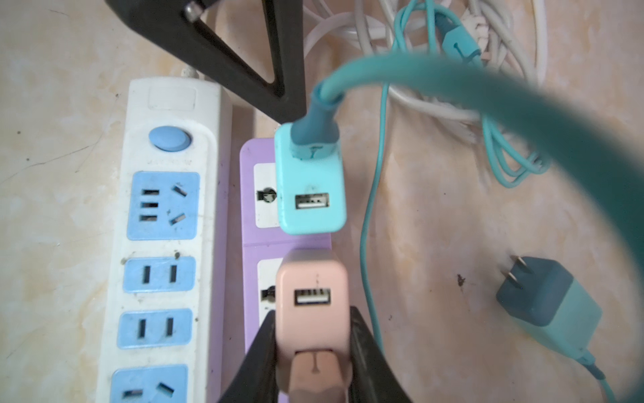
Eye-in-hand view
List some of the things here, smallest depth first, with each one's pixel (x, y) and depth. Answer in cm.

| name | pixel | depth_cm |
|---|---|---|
| turquoise usb charger | [311, 197] | 8.3 |
| white power strip | [162, 333] | 11.1 |
| purple power strip | [259, 244] | 12.1 |
| teal cable | [495, 144] | 13.4 |
| white cable | [437, 109] | 13.6 |
| white cable | [364, 38] | 14.5 |
| teal power adapter | [541, 296] | 14.6 |
| white cable | [331, 24] | 15.0 |
| white cable | [376, 29] | 15.5 |
| white cable | [510, 41] | 17.5 |
| white cable | [541, 34] | 20.1 |

